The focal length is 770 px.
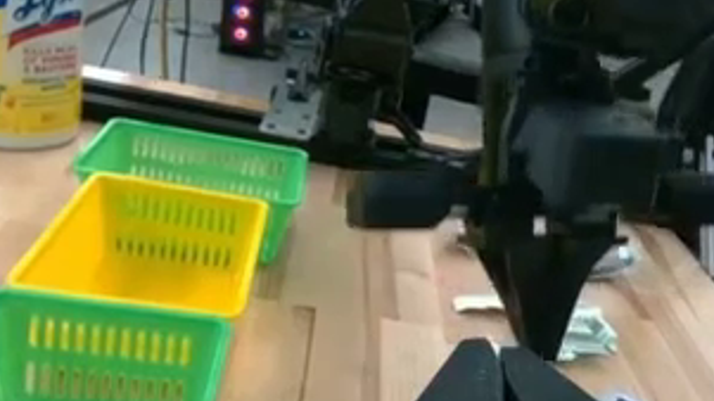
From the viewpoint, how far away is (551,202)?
0.319 meters

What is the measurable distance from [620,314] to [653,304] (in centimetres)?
4.9

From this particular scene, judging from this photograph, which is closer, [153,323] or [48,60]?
[153,323]

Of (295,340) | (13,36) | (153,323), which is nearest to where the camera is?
(153,323)

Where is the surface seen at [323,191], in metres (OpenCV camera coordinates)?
(-0.031, -0.008, 0.775)

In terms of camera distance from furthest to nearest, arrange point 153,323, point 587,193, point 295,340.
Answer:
point 295,340 → point 153,323 → point 587,193

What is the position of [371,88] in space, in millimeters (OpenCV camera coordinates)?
(16, -108, 758)

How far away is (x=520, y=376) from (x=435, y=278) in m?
0.563

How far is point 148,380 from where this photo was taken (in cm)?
42.7

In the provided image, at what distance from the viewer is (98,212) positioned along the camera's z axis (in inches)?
21.84

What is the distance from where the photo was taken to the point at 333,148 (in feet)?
2.637

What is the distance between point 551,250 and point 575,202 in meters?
0.042

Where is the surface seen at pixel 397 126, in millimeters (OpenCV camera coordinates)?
(47, -81, 864)

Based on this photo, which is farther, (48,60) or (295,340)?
(48,60)

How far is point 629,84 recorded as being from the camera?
1.072ft

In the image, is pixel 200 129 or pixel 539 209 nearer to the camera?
pixel 539 209

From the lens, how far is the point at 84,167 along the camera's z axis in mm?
600

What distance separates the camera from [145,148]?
2.227 feet

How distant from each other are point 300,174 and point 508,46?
0.300 meters

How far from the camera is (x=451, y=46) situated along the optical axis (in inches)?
47.53

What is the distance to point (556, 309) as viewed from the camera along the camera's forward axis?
349 millimetres

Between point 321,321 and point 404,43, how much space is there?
11.10 inches

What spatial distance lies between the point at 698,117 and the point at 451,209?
1.685ft
